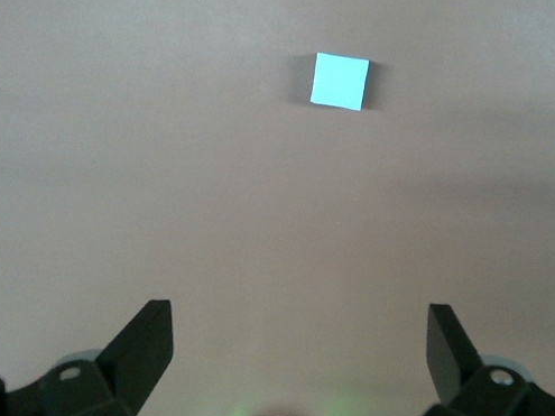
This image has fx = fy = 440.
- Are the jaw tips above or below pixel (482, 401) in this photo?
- The jaw tips appear above pixel (482, 401) in the photo.
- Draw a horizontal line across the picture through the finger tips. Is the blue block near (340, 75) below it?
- No.
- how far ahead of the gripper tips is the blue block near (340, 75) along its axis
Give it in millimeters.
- About 352 millimeters.
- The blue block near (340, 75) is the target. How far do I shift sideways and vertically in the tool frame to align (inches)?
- Shift 1.0 inches to the right and 5.3 inches up.
